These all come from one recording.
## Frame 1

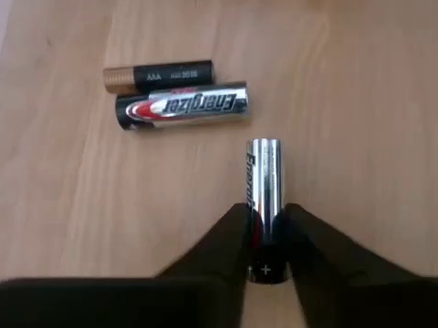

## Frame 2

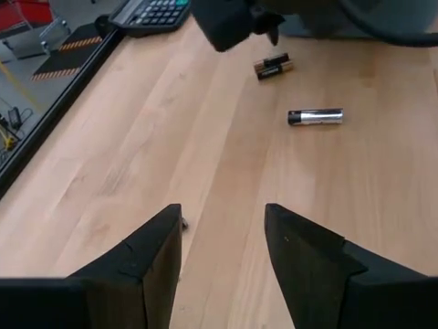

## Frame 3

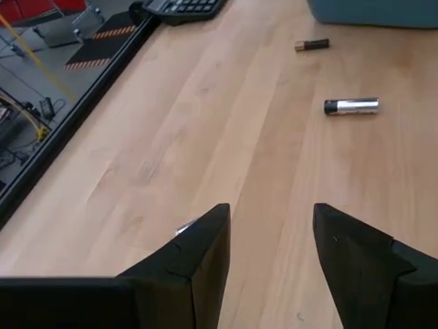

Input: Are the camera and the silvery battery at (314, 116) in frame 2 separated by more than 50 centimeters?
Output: No
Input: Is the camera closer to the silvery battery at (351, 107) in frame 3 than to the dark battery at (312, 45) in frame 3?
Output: Yes
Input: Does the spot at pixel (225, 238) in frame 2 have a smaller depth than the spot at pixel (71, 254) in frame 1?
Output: No
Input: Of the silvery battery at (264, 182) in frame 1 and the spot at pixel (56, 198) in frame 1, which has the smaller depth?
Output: The silvery battery at (264, 182) in frame 1
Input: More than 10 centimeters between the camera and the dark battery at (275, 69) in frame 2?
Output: Yes
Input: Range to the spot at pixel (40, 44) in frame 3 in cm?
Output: Roughly 403.8 centimeters
